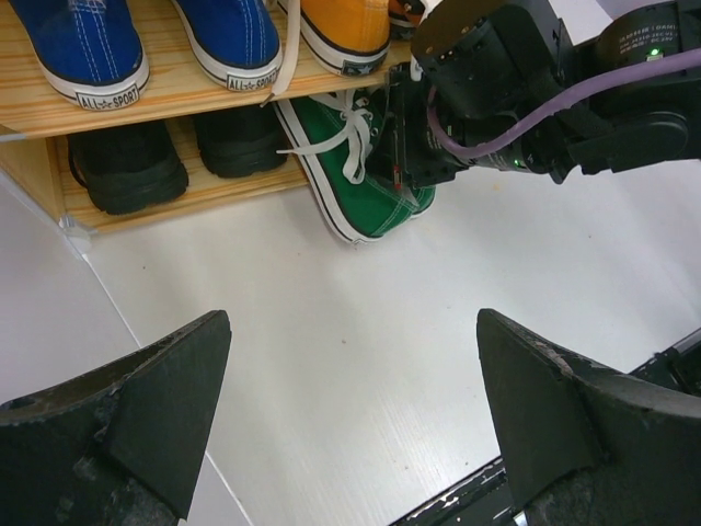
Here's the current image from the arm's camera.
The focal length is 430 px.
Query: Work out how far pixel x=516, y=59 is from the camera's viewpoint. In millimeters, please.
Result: ~234 millimeters
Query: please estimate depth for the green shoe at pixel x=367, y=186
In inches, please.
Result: ~16.3 inches
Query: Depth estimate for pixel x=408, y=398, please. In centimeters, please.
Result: ~41.2 centimeters
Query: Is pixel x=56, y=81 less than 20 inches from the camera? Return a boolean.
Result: true
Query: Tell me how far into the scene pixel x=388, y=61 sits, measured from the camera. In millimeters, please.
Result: ~358 millimeters
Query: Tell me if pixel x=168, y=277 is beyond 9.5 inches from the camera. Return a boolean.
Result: true
